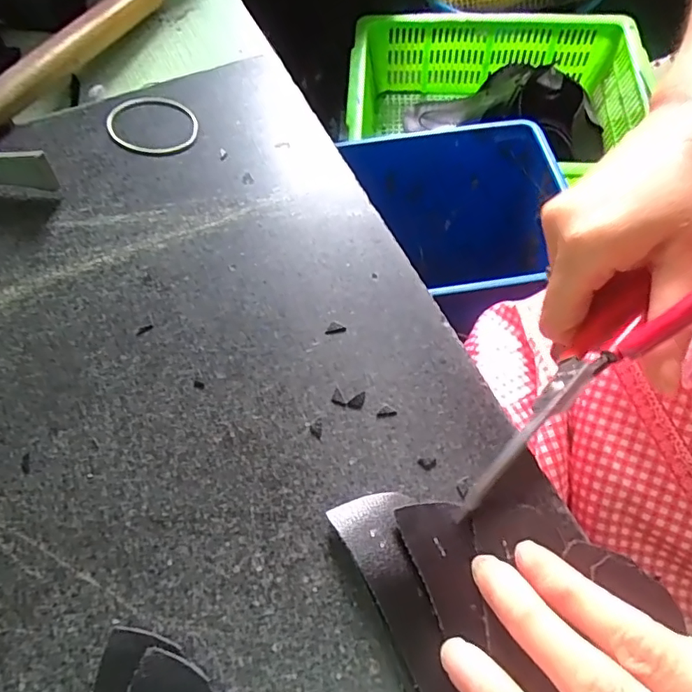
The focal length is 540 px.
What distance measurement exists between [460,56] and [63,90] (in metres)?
0.847

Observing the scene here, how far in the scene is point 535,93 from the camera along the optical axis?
35.92 inches

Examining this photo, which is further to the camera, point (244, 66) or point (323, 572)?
point (244, 66)

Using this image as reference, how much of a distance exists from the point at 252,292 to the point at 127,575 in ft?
0.445

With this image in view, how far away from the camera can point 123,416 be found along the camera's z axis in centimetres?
23.9

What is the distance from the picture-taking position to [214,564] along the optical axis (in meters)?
0.209

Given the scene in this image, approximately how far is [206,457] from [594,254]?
0.187 meters

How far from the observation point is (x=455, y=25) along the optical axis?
0.960 meters

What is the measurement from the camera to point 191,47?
1.340 ft

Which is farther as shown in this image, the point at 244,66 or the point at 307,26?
the point at 307,26

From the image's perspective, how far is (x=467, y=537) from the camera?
0.209 meters

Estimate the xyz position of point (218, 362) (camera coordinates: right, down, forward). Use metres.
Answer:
(-0.059, 0.008, 0.251)

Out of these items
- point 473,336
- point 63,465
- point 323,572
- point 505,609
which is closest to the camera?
point 505,609

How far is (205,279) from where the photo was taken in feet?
0.898

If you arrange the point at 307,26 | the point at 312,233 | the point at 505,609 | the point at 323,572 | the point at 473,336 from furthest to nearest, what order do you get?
the point at 307,26 → the point at 473,336 → the point at 312,233 → the point at 323,572 → the point at 505,609

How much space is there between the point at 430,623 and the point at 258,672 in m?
0.063

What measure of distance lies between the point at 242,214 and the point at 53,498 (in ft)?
0.537

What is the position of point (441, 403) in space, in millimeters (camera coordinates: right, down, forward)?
(42, 26, 240)

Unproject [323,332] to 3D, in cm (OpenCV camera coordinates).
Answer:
(-1.1, -0.6, 25.8)

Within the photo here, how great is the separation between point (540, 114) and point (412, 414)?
82.7 centimetres

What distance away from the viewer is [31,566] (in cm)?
20.9

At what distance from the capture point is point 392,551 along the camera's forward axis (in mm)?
204

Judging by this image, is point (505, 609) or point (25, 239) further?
point (25, 239)
